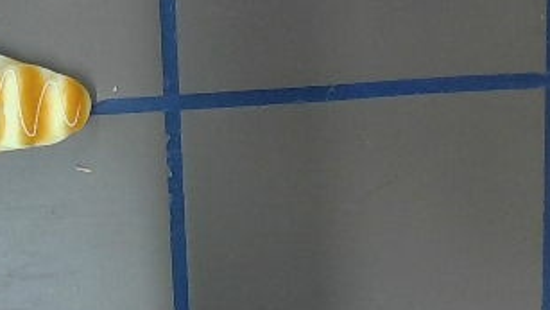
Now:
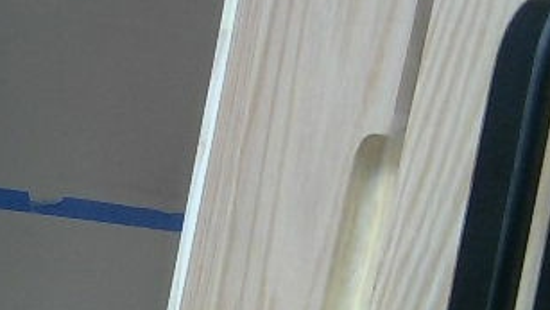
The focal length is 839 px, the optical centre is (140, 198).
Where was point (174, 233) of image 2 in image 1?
out of view
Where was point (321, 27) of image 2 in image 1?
out of view
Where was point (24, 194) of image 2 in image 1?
out of view
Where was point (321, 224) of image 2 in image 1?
out of view
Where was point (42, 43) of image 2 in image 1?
out of view
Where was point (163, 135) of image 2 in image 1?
out of view
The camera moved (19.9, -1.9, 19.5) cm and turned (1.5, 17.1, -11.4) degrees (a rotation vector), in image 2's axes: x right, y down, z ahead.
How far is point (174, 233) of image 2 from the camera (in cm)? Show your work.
Match in image 1: out of view, so can't triangulate
Depth: about 40.2 cm
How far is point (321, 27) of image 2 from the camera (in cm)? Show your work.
Match in image 1: out of view, so can't triangulate
Depth: about 29.9 cm
